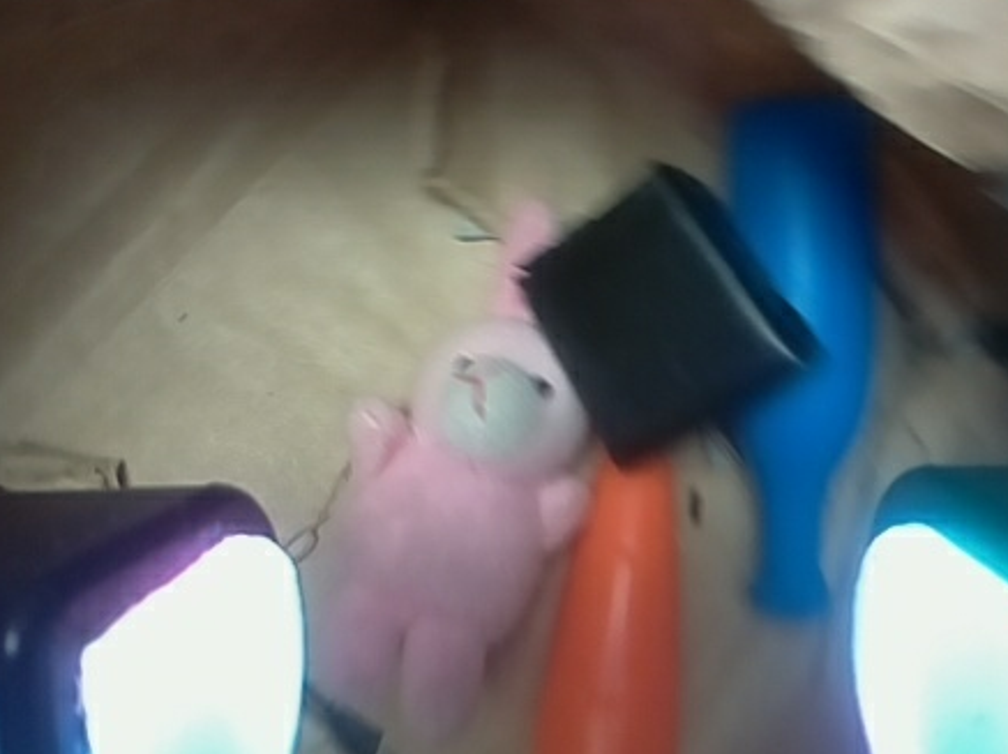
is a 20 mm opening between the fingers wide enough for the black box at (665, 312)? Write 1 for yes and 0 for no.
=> 0
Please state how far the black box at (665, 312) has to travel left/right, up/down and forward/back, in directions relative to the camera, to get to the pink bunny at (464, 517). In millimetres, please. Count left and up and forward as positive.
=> [38, -39, -2]
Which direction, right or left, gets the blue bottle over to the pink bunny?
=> left
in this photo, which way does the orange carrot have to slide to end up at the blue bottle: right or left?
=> right
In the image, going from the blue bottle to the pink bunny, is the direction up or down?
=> down
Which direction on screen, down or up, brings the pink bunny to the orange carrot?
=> down
